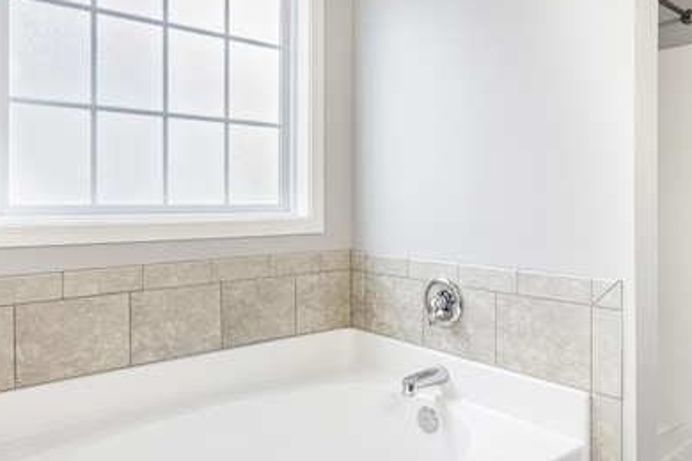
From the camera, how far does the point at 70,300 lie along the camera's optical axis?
1.73 metres

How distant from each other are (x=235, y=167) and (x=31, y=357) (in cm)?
99

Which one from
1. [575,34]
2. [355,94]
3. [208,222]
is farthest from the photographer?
[355,94]

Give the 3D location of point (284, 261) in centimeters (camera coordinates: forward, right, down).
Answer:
(223, -24, 12)

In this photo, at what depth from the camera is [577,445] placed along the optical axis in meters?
1.57

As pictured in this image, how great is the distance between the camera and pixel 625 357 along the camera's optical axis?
1.54 meters

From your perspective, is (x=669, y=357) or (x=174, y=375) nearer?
(x=174, y=375)

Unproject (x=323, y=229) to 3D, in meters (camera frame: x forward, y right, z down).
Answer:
(2.36, -0.09, 0.00)

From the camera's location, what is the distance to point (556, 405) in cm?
166

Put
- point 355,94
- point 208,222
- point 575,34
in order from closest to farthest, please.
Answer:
1. point 575,34
2. point 208,222
3. point 355,94

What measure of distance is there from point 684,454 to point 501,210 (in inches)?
58.6

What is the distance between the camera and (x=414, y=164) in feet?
7.09

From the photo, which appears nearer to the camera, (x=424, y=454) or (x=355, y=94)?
(x=424, y=454)

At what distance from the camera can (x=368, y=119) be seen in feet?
7.78

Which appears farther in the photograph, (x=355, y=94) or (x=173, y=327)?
(x=355, y=94)

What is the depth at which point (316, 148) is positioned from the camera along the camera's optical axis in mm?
2337

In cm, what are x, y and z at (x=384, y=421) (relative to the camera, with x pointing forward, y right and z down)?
(199, 13, 67)

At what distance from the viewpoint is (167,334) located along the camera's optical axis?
6.29 feet

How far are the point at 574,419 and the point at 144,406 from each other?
1.33 m

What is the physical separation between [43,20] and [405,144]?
1249mm

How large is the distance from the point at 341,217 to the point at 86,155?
99 cm

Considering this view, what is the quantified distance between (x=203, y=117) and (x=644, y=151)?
148 centimetres

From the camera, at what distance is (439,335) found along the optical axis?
2.06 meters
